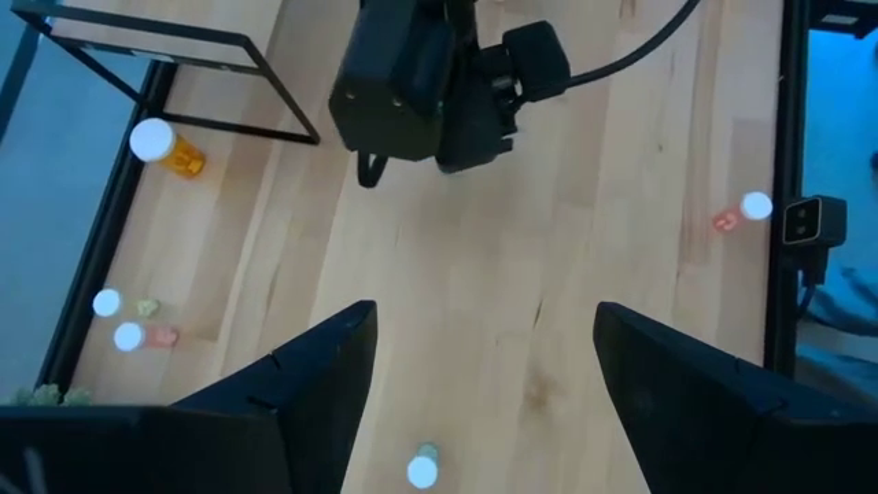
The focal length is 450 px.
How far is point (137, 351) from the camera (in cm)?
47.3
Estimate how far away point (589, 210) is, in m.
0.488
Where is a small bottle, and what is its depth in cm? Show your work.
Location: (157, 143)
Edge pixels: (156, 162), (179, 135)
Apparent size = √((179 - 156)² + (162 - 135)²) = 35 px
Physical size ≈ 3.7 cm
Distance = focal length × physical size / apparent size = 450 × 3.7 / 35 = 47.6 cm
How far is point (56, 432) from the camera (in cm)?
3.5
